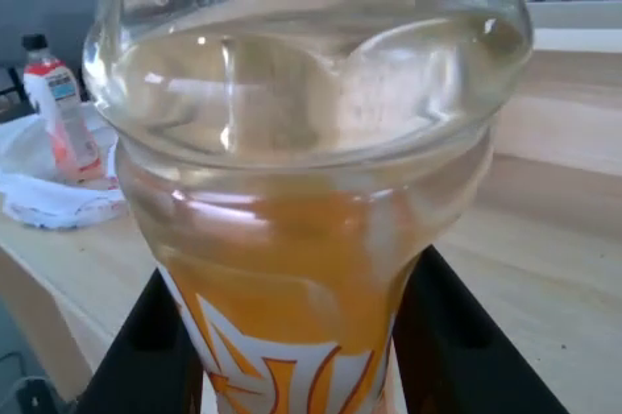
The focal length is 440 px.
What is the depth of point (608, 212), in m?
0.46
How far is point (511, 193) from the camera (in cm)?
51.0
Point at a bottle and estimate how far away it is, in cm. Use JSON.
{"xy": [50, 85], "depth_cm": 59.6}
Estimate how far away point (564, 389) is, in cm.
29.8
